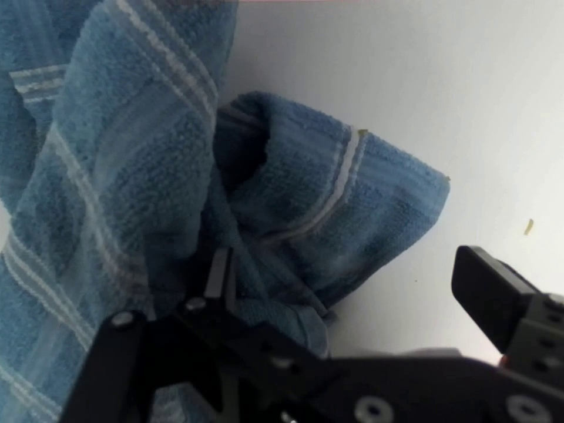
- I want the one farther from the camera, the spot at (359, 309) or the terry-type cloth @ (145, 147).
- The spot at (359, 309).
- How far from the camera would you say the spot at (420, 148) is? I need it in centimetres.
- 23.0cm.
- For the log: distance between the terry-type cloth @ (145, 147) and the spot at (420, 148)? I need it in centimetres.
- 16.1cm.
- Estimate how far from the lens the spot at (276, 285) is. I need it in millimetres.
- 209mm.
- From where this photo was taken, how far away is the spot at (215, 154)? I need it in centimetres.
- 18.0cm.
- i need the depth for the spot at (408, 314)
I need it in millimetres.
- 264mm.
